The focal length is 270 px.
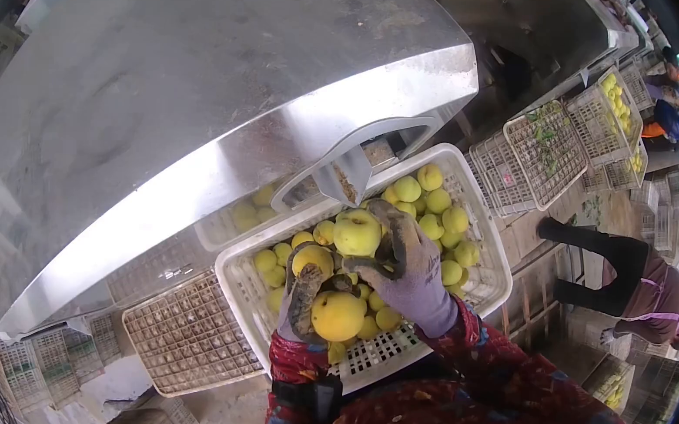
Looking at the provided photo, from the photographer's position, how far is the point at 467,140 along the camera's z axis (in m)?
1.09

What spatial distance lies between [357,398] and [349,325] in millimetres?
311

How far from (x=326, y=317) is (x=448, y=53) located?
29.5 cm

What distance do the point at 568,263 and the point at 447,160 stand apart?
166.6cm

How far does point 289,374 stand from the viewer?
0.29 meters

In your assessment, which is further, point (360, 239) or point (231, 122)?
point (360, 239)

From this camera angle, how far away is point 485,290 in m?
0.53

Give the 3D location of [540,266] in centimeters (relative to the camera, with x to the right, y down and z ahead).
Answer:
(128.1, 33.0, 131.8)

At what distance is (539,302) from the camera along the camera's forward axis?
1.31 m

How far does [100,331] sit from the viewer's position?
4.434 ft

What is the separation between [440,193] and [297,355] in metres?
0.47

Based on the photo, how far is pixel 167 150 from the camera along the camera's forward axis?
15.1cm

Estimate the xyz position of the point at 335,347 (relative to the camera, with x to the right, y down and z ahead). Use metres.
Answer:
(-0.004, 0.304, 0.548)

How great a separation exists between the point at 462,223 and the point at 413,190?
0.433ft

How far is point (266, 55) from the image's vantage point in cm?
16.3

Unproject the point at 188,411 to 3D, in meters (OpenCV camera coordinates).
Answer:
(-1.111, 1.530, 1.370)

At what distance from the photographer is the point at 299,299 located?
287mm

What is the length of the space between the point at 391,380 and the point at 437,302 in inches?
12.88

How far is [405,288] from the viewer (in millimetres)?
272
